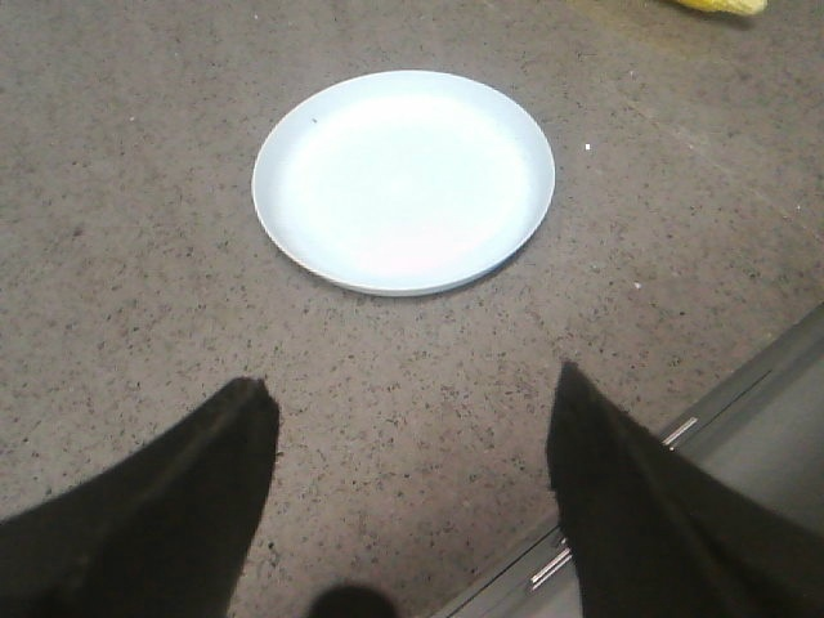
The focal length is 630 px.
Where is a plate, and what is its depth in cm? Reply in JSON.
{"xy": [402, 180], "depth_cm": 39.9}
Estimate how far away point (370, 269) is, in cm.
35.9
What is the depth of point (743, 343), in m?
0.329
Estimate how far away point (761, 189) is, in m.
0.386
